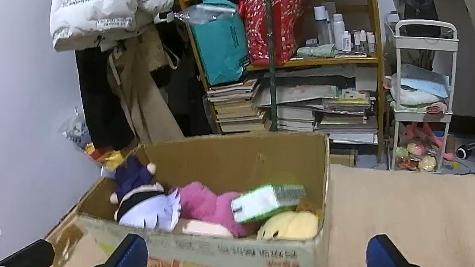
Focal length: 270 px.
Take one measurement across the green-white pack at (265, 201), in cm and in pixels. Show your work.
Actual size ~ 8.4 cm
Edge pixels: (232, 213), (304, 188)
Apparent size = sqrt((304 - 232)**2 + (213 - 188)**2) = 76 px
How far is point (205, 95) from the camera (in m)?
1.088
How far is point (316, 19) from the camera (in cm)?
83.7
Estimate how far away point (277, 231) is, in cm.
22.1
